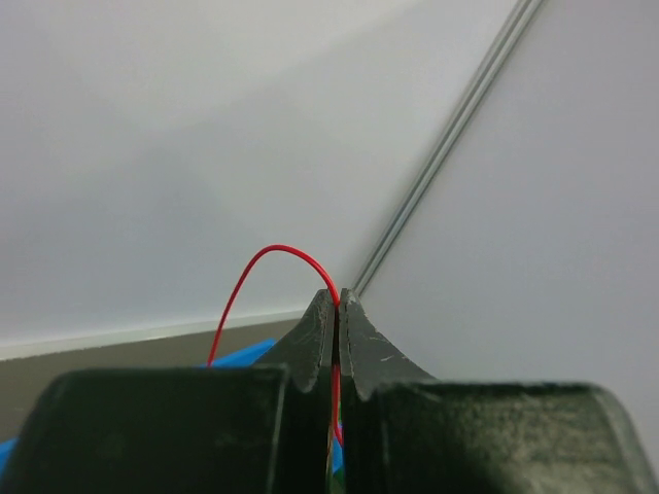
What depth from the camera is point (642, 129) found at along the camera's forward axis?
0.60 metres

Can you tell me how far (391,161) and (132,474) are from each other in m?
0.85

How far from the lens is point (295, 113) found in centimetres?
64.7

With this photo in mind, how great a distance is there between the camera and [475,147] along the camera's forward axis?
0.82 metres

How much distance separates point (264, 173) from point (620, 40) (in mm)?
606

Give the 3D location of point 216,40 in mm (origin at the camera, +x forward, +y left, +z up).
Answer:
(516, 153, 268)

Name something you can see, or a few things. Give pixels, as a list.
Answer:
- red cable (249, 265)

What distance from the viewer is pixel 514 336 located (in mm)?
759

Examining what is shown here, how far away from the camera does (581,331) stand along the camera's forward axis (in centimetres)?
67.1

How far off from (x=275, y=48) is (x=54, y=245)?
0.43 m

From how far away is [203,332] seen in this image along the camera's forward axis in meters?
0.83

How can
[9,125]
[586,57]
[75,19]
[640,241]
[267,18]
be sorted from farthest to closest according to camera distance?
[586,57]
[640,241]
[267,18]
[9,125]
[75,19]

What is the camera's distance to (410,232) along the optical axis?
3.107 feet

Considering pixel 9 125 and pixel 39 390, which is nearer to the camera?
pixel 9 125

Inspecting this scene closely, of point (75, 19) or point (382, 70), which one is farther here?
point (382, 70)

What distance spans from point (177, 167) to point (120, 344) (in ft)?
1.18

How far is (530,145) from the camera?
0.73 meters

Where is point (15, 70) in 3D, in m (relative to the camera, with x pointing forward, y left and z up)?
(0.434, 0.348, 0.193)
